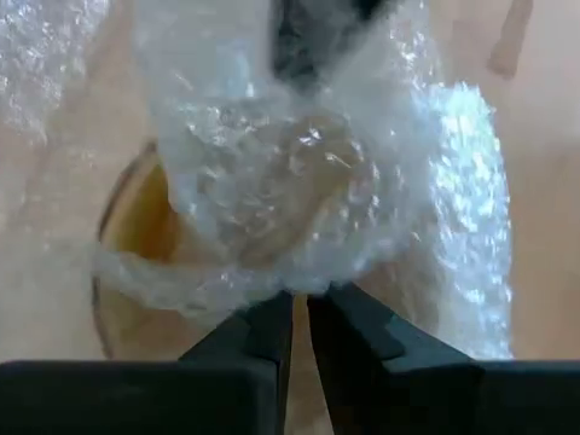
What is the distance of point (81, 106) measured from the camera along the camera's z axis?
0.163 m

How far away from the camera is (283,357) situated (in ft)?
0.211

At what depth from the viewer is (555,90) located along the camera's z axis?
21.2 cm

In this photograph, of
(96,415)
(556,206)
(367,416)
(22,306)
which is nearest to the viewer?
(96,415)

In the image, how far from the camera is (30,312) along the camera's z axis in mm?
151

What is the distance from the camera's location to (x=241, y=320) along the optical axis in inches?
2.76

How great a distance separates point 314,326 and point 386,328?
2.9 centimetres

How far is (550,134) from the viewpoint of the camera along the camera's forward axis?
20.9 cm

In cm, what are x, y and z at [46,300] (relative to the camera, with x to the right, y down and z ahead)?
(-9.8, 3.3, 15.3)

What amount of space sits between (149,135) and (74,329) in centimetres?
8.6

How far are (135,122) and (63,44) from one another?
46 millimetres

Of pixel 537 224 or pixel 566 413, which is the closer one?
pixel 566 413

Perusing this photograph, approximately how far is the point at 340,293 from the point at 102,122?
0.440 feet

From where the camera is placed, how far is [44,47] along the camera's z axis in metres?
0.162

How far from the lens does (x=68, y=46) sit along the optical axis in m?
0.164

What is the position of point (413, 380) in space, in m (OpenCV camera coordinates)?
(0.015, 0.020, 0.048)

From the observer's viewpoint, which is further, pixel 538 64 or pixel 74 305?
pixel 538 64
